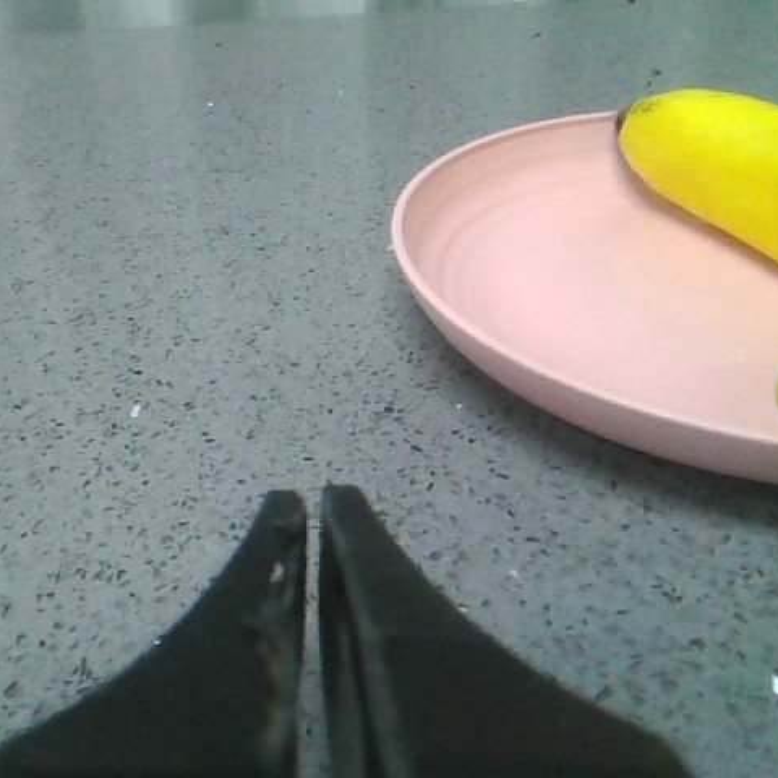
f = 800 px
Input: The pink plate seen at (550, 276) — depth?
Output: approximately 26.5 cm
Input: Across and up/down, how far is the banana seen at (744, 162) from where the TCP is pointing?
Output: right by 13.9 cm; up by 4.0 cm
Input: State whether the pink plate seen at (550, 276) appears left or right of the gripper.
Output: right
